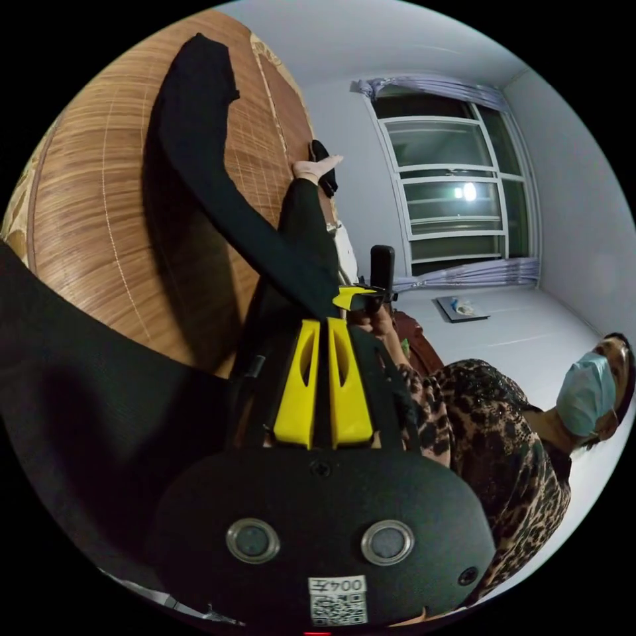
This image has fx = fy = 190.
Input: What is the distance between the camera and point <448, 358>?
Output: Somewhere near 1.34 metres.
Input: Tell which is farther away: point <285, 157> or point <389, 214>.
Output: It's point <389, 214>.
Input: Between point <368, 175> and point <291, 160>, which is further from where the shot was taken?
Output: Point <368, 175>.
Input: need distance point <368, 175> to point <389, 214>
Output: Close to 0.54 metres.
Input: Is it point <418, 231> or point <310, 200> that's farther from the camera?
Output: That would be point <418, 231>.
